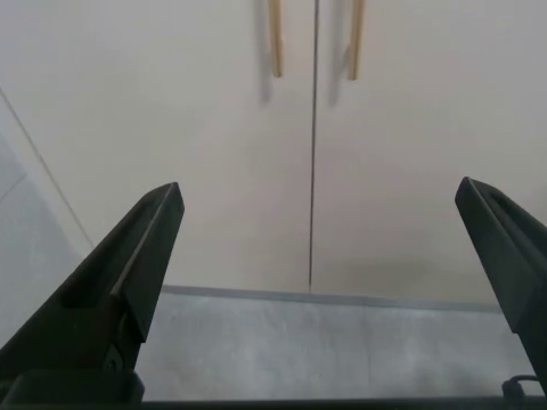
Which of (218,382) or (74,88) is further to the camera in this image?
(218,382)

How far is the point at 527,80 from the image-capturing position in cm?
37.9

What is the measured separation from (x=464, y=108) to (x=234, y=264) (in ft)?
1.37

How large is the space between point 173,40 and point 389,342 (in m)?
0.64

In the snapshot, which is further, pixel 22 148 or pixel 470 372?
pixel 470 372

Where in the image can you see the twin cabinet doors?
(445,136)

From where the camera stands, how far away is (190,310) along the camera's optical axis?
2.537 ft

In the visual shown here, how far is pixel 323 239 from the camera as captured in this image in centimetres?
57.5

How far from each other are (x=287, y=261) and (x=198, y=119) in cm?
27.9

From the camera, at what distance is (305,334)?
729mm

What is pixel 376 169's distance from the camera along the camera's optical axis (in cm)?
47.6

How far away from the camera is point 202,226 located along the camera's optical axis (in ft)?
1.90

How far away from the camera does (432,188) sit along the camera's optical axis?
48.8cm

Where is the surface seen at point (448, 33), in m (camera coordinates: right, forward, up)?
(0.171, 0.356, 0.168)

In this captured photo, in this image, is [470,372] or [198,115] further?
[470,372]

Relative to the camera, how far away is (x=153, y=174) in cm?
51.8

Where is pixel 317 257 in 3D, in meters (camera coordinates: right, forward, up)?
(0.072, 0.606, -0.086)

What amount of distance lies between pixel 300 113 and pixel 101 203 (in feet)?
1.09
